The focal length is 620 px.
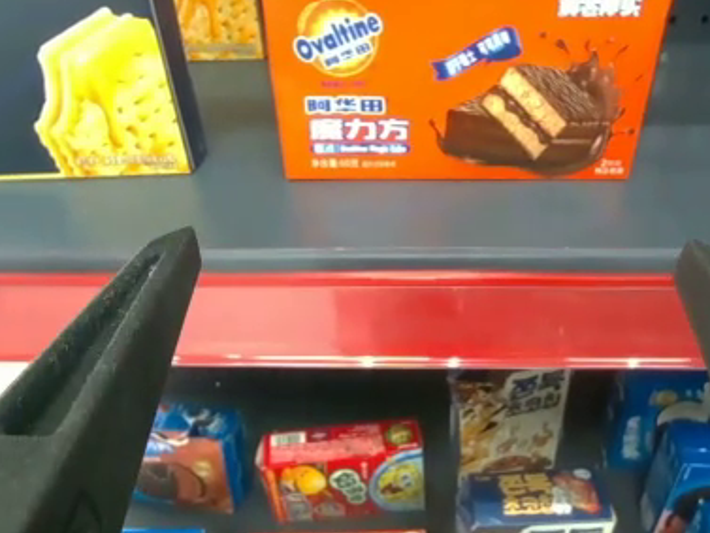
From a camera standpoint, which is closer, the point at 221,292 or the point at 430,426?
the point at 221,292

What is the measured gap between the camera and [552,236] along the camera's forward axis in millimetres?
271

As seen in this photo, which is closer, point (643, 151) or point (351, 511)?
point (643, 151)

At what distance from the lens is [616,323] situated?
0.251m

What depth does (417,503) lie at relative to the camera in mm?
574

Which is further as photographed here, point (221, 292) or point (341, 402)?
point (341, 402)

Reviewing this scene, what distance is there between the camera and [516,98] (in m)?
0.285

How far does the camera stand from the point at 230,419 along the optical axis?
0.576 metres

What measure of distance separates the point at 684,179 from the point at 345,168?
0.171 meters

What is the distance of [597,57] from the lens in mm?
271

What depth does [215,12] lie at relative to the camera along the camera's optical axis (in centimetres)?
45.3

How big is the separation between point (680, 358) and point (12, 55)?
329 mm

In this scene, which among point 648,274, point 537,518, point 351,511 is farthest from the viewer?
point 351,511

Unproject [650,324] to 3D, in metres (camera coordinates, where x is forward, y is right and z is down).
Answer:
(0.250, 0.122, 0.024)

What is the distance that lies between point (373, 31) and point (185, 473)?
17.95 inches

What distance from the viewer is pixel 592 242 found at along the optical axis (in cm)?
26.8

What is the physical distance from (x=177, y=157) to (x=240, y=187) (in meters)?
0.037

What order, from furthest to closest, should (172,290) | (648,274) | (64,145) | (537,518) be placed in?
(537,518) → (64,145) → (648,274) → (172,290)

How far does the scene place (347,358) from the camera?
265 mm

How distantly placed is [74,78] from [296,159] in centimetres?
11.0

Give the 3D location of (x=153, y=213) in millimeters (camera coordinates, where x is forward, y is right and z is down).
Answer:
(304, -95, -25)

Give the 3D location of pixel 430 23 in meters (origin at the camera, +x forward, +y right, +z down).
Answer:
(0.269, 0.033, -0.103)

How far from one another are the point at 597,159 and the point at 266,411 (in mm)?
422
